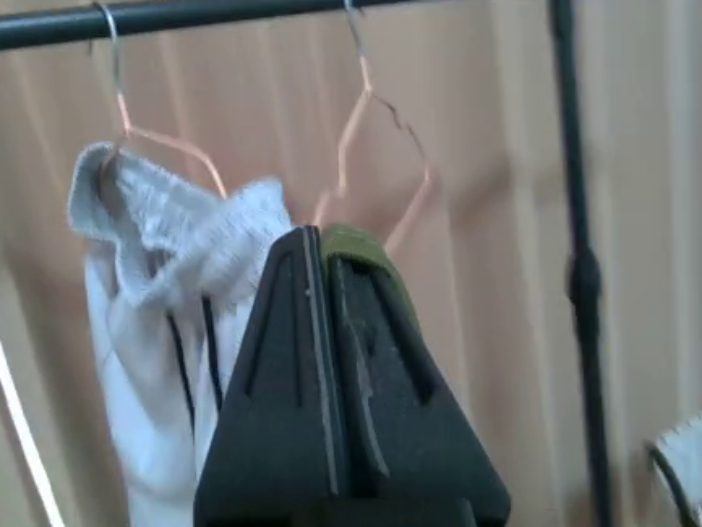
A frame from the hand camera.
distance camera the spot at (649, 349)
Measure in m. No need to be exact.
The spot at (649, 349) sits about 0.97 meters away.
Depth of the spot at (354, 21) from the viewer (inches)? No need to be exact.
24 inches from the camera.
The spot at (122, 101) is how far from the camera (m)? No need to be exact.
0.49 meters or so.
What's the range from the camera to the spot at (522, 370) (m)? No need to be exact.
The camera is 0.82 meters from the spot at (522, 370).
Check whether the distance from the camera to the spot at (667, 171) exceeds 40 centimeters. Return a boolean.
True
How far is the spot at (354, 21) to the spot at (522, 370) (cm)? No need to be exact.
Best guess: 55 centimeters.
